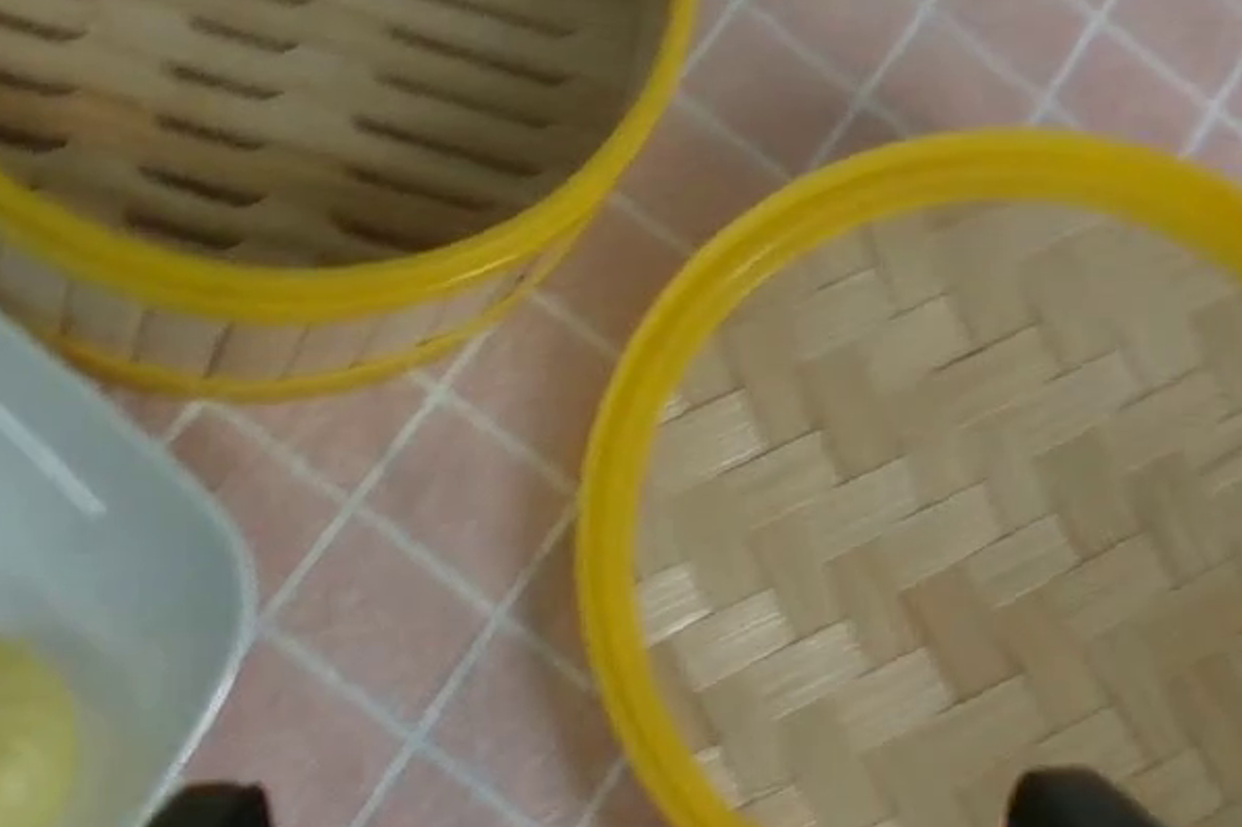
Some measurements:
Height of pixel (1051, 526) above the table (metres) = 0.029
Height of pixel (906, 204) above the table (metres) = 0.036
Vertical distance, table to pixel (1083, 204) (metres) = 0.053
